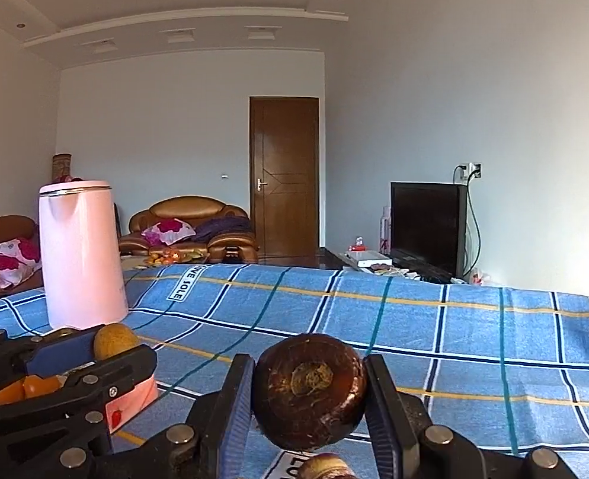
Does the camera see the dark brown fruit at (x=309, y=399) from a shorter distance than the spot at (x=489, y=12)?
yes
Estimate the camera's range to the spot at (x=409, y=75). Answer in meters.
2.253 m
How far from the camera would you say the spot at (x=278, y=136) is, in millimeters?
4500 mm
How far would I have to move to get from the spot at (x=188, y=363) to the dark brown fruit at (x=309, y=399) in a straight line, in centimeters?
31.0 cm
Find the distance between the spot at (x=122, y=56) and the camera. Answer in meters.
3.929 m
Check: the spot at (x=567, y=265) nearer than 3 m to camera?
yes
